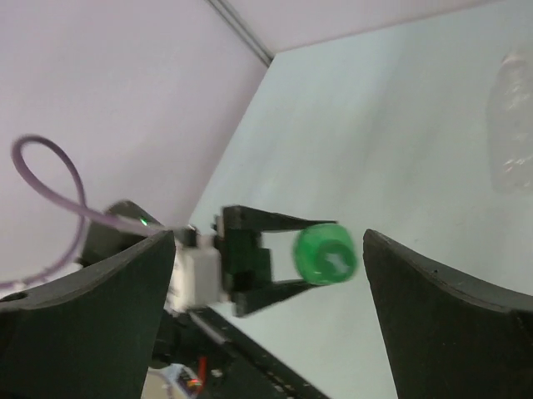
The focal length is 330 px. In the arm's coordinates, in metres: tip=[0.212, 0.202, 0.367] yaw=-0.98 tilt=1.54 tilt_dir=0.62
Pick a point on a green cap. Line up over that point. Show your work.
Green cap: pixel (325, 257)
Going straight down, the gripper lands at: (468, 356)
Error right in the picture ≈ -0.036 m
Error up in the picture ≈ 0.046 m
Picture right, in the arm's axes = (cos(yaw), sin(yaw)) = (cos(-0.98), sin(-0.98)) = (0.557, -0.830)
Picture up, in the arm's axes = (-sin(yaw), cos(yaw)) = (0.830, 0.557)
Move = error right · picture right + error up · picture up = -0.036 · (0.557, -0.830) + 0.046 · (0.830, 0.557) = (0.018, 0.056) m
Goal = tip + move = (0.212, 0.202) + (0.018, 0.056) = (0.230, 0.258) m
Length of the move = √(0.018² + 0.056²) = 0.059 m
Lined up already (within 0.02 m)? 0.059 ≥ 0.02, so no
